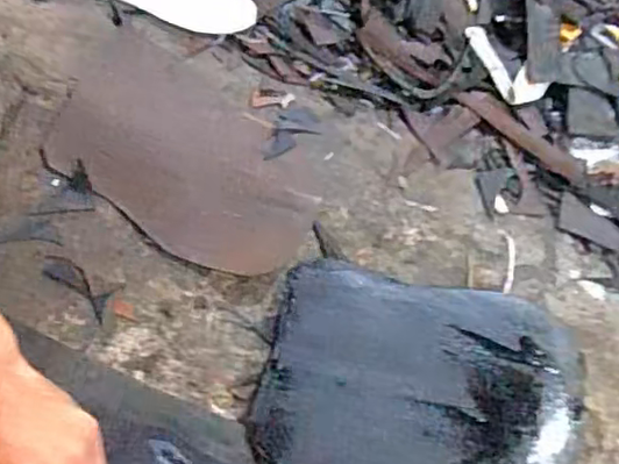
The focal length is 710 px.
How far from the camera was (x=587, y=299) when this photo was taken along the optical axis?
0.698 meters

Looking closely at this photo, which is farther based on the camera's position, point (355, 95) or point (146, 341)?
point (355, 95)

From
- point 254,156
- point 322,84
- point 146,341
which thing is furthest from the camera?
point 322,84

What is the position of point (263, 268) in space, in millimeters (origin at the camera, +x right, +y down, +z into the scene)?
(-42, 32, 635)

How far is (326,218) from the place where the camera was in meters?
0.665

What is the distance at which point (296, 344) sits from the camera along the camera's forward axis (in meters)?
0.627

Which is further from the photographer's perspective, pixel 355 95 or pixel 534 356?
pixel 355 95

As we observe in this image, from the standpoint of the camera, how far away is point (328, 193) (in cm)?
67.2

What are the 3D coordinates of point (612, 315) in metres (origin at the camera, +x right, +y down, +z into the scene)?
(0.275, 0.076, 0.696)

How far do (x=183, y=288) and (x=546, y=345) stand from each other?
0.324 metres

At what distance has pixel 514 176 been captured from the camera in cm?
75.5

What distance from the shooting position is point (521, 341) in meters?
0.657

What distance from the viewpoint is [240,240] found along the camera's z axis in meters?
0.638

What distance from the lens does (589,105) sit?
77.4 centimetres

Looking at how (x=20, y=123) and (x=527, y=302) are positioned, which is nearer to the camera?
(x=20, y=123)

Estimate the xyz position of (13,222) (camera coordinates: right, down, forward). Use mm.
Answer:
(-257, -8, 593)

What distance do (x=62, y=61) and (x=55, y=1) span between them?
0.253ft

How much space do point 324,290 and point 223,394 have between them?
4.98 inches

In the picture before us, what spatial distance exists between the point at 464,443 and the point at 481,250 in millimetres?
178

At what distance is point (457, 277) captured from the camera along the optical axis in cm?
67.4

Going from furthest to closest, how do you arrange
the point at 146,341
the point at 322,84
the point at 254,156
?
the point at 322,84, the point at 254,156, the point at 146,341

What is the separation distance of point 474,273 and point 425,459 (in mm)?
174

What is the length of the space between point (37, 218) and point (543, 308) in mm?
461
